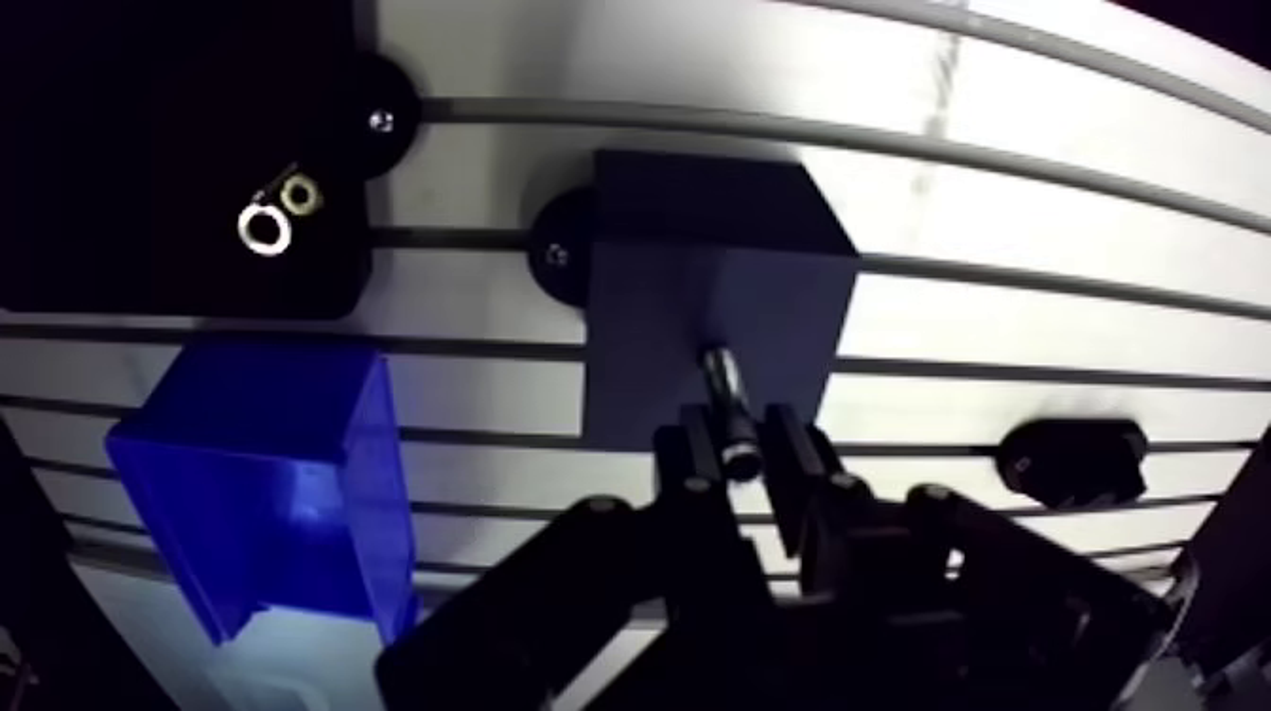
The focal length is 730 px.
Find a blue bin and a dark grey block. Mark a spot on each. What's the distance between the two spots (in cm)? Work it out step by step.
Blue bin: pixel (254, 452), depth ≈ 22.6 cm
Dark grey block: pixel (725, 258), depth ≈ 18.9 cm
Difference in the image plane ≈ 16.3 cm
Depth difference = 22.6 - 18.9 = 3.7 cm
Total distance = √(difference in the image plane² + depth difference²) = √(16.3² + 3.7²) = 16.7 cm
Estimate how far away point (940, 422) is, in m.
0.320
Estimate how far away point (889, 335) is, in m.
0.289
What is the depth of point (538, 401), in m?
0.310
